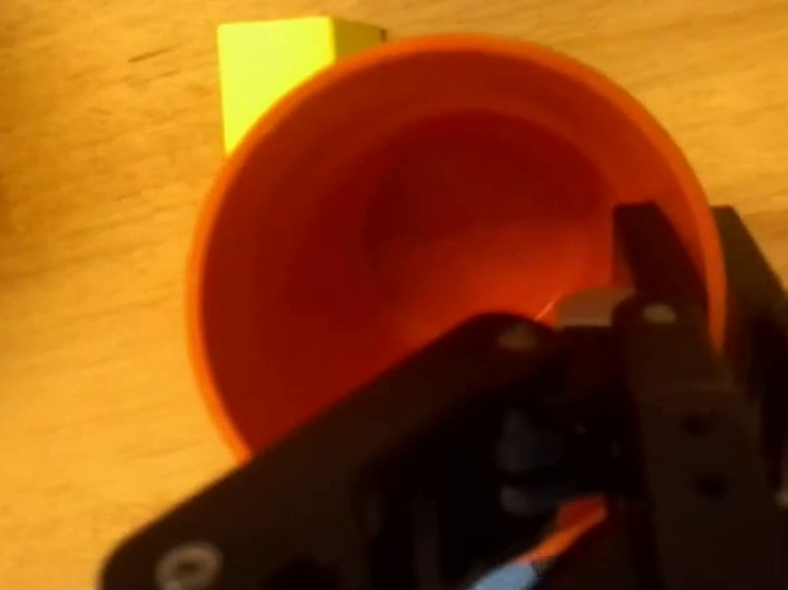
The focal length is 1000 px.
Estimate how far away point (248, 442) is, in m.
0.158
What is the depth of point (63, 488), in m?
0.276
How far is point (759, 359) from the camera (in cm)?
13.2
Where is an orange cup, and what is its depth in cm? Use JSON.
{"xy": [448, 204], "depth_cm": 21.4}
